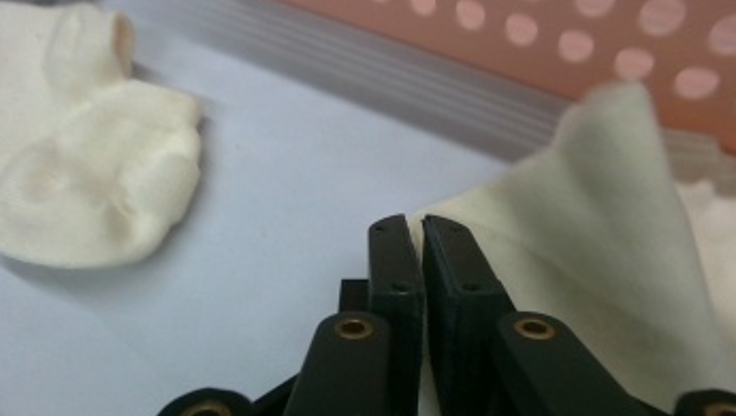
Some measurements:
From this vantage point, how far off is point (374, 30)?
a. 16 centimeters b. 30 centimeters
a
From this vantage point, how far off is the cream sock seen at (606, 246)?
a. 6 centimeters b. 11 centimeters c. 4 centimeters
b
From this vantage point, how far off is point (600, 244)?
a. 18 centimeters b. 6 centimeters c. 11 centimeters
c
